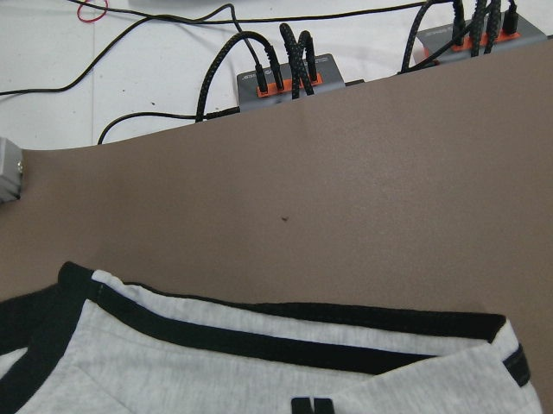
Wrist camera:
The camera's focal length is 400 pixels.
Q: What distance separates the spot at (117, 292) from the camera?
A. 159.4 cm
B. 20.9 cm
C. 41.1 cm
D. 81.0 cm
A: B. 20.9 cm
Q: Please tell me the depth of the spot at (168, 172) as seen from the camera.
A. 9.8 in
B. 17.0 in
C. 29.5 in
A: A. 9.8 in
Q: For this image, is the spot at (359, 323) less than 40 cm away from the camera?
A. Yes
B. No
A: A. Yes
